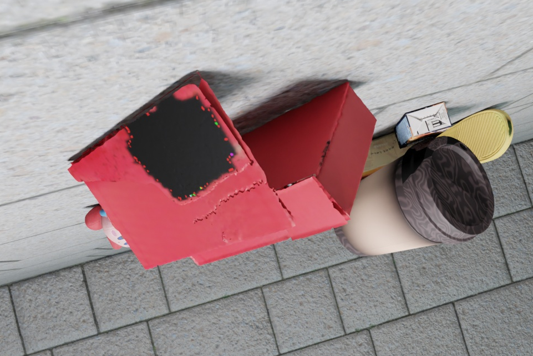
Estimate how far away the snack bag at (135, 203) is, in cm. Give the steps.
Endpoints: (95, 211), (182, 211)
Real size ≈ 11.4 cm
Apparent size = 182 - 95 = 87 px
Focal length ≈ 510 px
Distance from the camera = focal length × real size / apparent size = 510 × 11.4 / 87 = 66.8 cm
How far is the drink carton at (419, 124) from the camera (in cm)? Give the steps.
Endpoints: (395, 133), (447, 114)
Real size ≈ 9.0 cm
Apparent size = √((447 - 395)² + (133 - 114)²) = 55 px
Distance from the camera = focal length × real size / apparent size = 510 × 9.0 / 55 = 83.5 cm
